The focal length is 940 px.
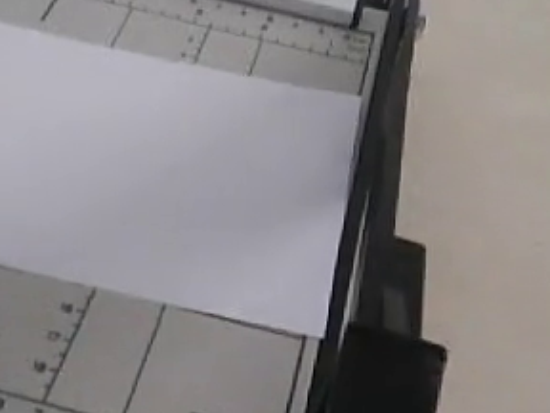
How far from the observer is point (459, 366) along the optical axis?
1.002 feet

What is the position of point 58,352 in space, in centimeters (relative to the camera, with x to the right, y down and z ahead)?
(-5.7, 3.8, 24.2)

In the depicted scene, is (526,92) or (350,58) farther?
(526,92)

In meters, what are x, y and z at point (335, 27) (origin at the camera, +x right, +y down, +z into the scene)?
(0.023, -0.068, 0.365)

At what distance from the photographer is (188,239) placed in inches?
10.89

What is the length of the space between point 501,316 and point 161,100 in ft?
0.449

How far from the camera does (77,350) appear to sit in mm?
244

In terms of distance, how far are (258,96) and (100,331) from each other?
4.50 inches

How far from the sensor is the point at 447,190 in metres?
0.364

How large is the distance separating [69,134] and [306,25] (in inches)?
4.31

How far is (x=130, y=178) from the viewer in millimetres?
291

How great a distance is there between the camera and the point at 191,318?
0.257m

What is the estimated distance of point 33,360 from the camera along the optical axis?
0.239 m

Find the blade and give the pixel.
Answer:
(363, 408)

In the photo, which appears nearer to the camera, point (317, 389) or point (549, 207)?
point (317, 389)

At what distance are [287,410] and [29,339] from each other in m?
0.070

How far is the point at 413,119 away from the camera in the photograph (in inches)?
15.38

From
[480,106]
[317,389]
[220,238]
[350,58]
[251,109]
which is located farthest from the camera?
[480,106]
